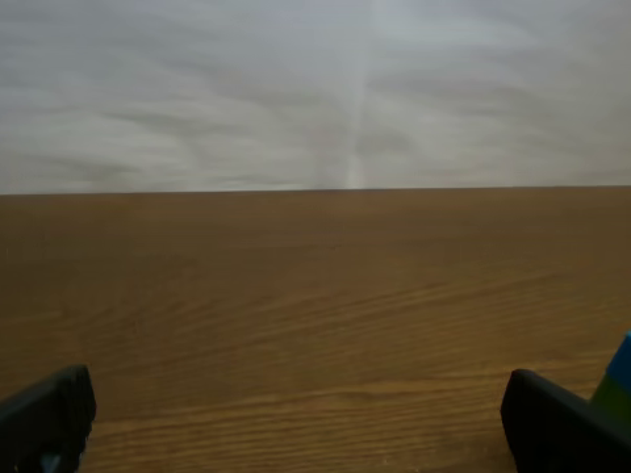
the depth at the spot at [150, 159]? Tell me briefly. It's about 590 mm away.
How far is the spot at [310, 59] located from the spot at [301, 243]? Tell me briefly. 258 mm or so.
what depth is the spot at [310, 59] at
Tell me briefly. Around 581 mm.
Distance, the spot at [59, 201] to the spot at [352, 159]? Tell me briefly. About 425 mm.
Which is nearer to us in this shot, the spot at [352, 159] or the spot at [366, 448]? Tell me briefly. The spot at [366, 448], by the look of it.
